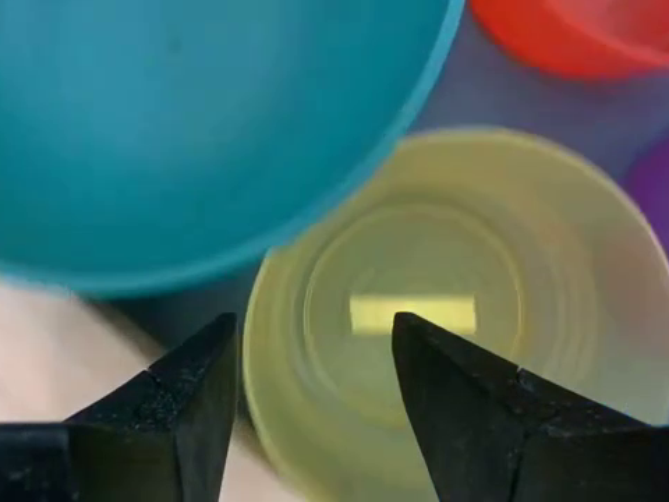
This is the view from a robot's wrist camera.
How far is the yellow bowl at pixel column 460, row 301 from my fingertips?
0.060 metres.
